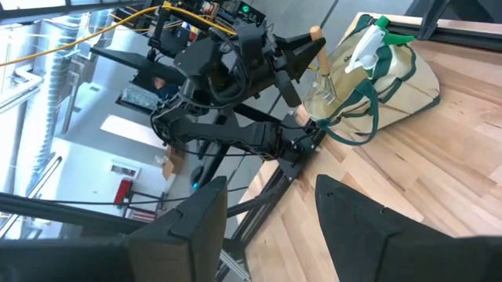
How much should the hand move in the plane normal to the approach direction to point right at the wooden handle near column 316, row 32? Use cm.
right 9.8 centimeters / up 7.9 centimeters

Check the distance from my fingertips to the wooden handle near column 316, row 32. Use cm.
around 36.9 centimeters

